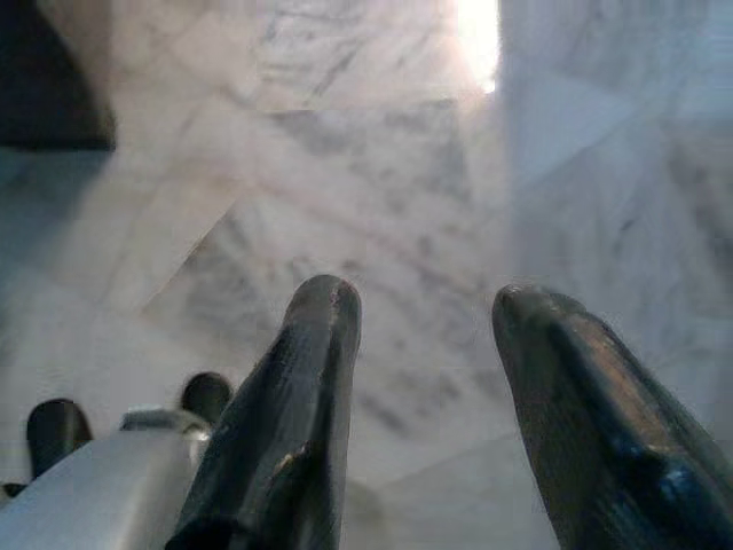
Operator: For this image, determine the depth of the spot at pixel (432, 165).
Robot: 694 mm.
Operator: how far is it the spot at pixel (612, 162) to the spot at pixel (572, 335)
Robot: 834 mm.
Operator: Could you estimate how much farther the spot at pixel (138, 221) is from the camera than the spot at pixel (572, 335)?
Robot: 568 mm.
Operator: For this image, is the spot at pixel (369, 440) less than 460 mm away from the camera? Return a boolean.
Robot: False
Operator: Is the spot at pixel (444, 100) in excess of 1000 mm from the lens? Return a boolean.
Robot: False
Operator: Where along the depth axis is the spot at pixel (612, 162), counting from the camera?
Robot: 786 mm.
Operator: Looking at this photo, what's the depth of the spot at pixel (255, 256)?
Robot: 654 mm.
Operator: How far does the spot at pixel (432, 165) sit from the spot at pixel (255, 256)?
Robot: 293 mm.
